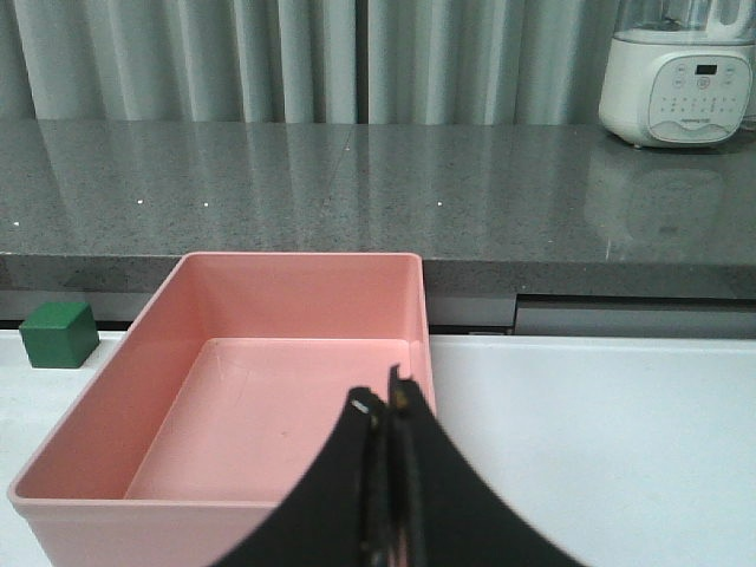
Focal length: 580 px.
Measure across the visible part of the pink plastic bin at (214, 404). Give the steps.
Actual size: about 37.9 cm
Opposite edges: (32, 526), (413, 256)
Size in the image = sqrt((413 - 32)^2 + (526 - 256)^2) = 467 px
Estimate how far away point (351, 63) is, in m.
1.119
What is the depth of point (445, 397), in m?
0.547
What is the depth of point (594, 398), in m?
0.547
